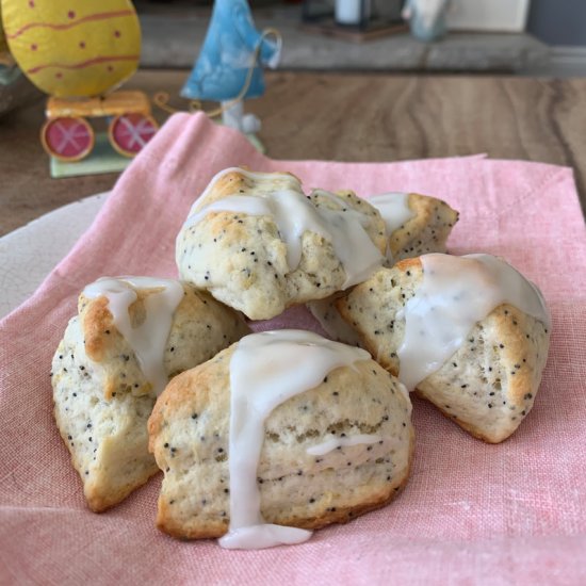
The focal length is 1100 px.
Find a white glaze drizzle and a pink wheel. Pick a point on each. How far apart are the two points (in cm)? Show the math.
White glaze drizzle: pixel (254, 404), depth ≈ 31.7 cm
Pink wheel: pixel (67, 139), depth ≈ 49.2 cm
Offset across the image ≈ 13.5 cm
Depth offset = 49.2 - 31.7 = 17.5 cm
Straight-line distance = √(offset across the image² + depth offset²) = √(13.5² + 17.5²) = 22.1 cm
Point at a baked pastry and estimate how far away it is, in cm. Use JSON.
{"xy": [278, 441], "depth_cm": 31.7}
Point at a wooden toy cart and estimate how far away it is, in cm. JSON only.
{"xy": [80, 132], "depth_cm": 49.4}
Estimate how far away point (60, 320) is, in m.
0.372
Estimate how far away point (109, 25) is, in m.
0.479
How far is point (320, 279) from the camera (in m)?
0.346
